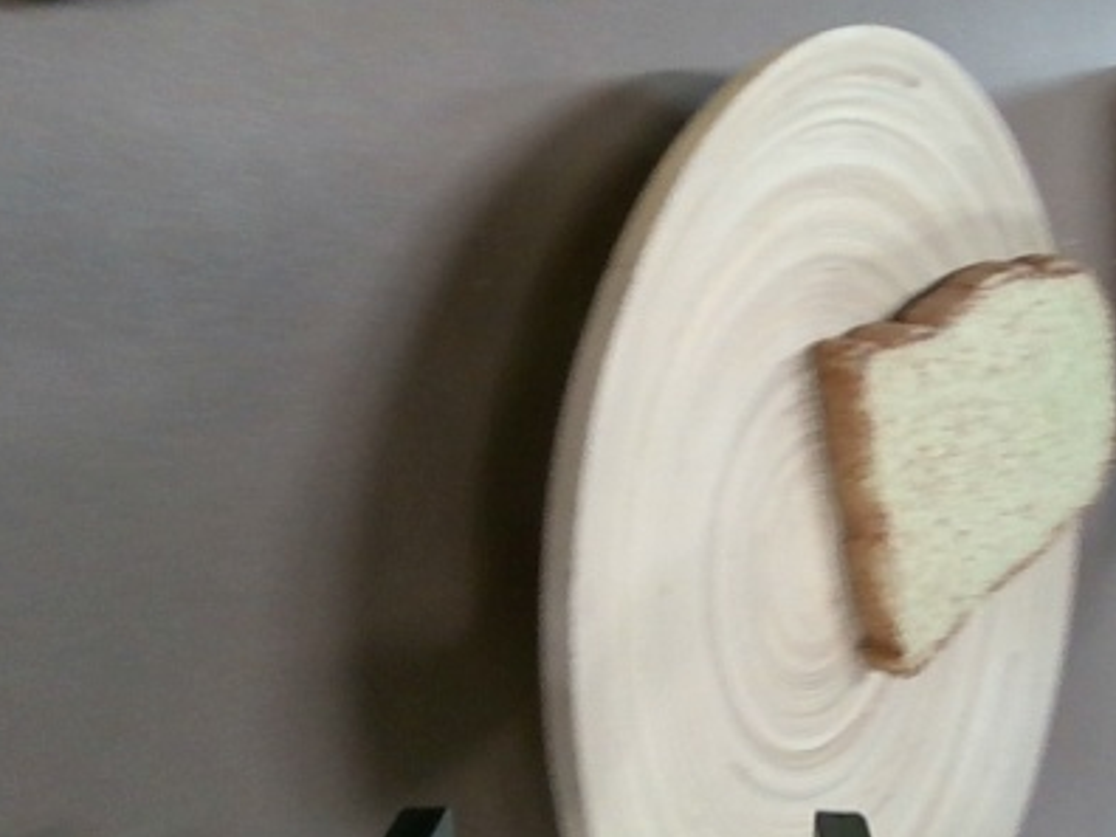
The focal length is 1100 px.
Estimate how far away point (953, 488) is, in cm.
36.0
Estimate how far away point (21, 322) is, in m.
0.167
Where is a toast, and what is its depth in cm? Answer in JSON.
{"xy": [973, 457], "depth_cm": 36.6}
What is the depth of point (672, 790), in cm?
27.1
